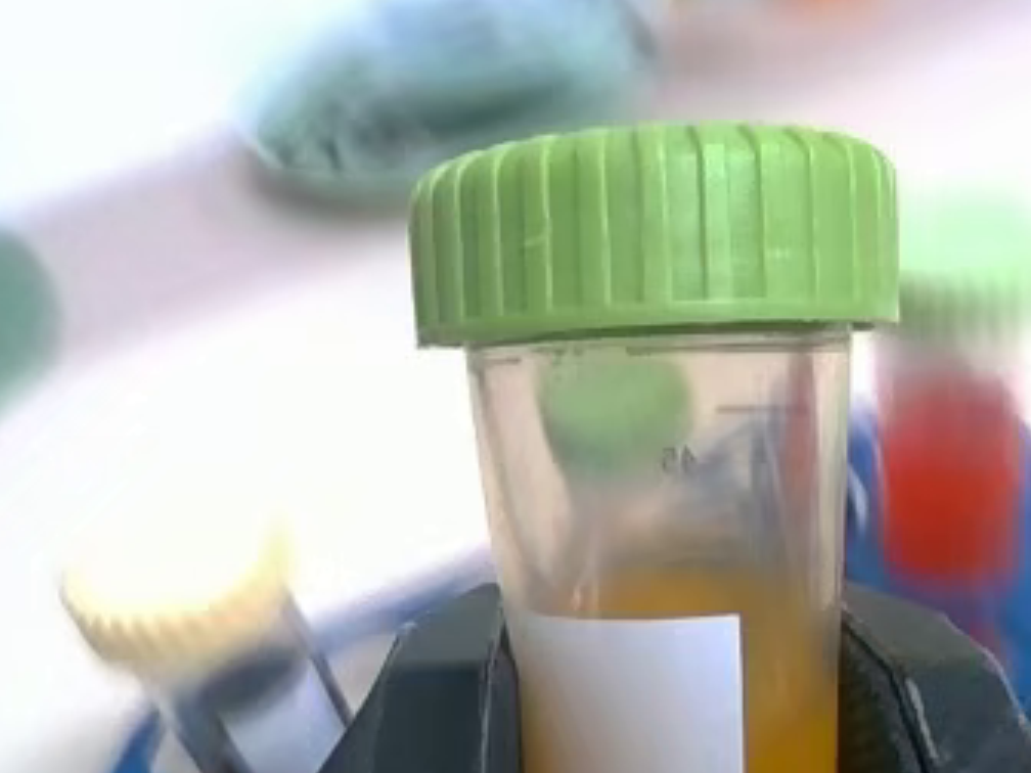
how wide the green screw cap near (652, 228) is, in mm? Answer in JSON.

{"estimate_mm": 12}

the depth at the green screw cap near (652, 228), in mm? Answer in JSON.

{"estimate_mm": 71}

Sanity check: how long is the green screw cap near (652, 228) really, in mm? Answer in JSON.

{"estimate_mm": 31}

